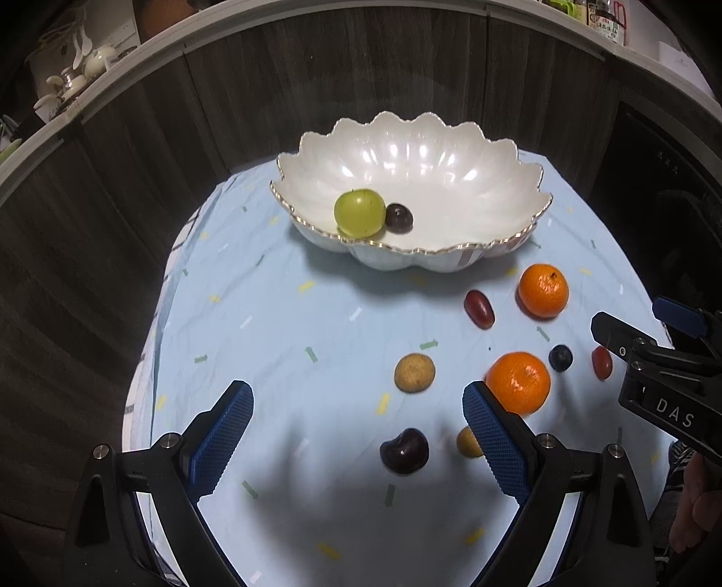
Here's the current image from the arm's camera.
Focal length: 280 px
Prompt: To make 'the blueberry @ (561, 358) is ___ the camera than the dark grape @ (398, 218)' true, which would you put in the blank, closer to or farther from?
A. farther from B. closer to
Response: B

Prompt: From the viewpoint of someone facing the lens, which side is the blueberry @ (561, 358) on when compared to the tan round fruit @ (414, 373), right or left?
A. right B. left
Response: B

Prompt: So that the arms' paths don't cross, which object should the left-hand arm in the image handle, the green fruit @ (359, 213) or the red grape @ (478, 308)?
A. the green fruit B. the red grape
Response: A

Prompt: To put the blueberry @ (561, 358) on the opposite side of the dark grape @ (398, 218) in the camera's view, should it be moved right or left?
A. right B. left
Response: B

